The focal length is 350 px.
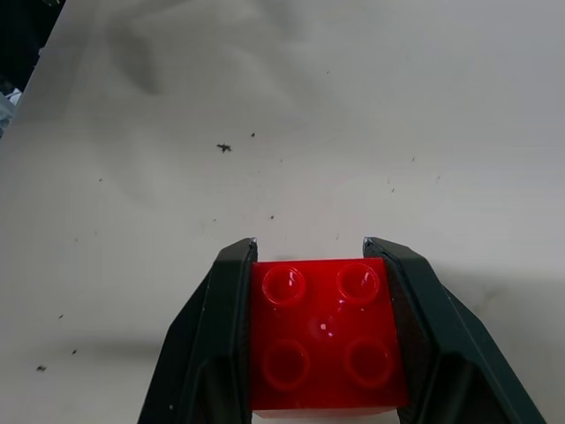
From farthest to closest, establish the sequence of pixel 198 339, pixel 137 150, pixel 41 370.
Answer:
pixel 137 150 → pixel 41 370 → pixel 198 339

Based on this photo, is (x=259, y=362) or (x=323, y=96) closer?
(x=259, y=362)

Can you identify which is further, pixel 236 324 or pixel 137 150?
pixel 137 150

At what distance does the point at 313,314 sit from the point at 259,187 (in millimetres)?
90

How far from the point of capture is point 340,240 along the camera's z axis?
0.14 metres

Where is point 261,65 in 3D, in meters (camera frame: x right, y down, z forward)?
(-0.009, -0.081, 0.193)

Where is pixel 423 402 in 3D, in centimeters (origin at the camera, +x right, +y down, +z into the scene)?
(2.6, 3.5, 6.2)

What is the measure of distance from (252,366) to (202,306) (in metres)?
0.02

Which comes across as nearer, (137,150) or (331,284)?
(331,284)

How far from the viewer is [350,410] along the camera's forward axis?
2.82 inches

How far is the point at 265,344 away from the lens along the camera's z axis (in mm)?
71

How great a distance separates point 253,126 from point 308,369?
5.08 inches

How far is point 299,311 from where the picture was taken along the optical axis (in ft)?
0.24

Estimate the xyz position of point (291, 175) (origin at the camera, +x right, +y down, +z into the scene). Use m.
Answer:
(0.006, -0.016, 0.155)

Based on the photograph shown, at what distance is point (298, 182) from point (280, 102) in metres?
0.05

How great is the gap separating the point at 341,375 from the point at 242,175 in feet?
0.36

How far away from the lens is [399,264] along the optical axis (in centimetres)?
7.6

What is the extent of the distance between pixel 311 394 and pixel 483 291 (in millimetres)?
86

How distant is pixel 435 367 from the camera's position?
0.192 ft

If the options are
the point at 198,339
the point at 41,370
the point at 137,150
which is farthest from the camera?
the point at 137,150

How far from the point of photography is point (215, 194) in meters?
0.16

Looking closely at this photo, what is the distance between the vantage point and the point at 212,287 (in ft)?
0.23

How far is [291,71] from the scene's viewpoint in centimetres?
18.7
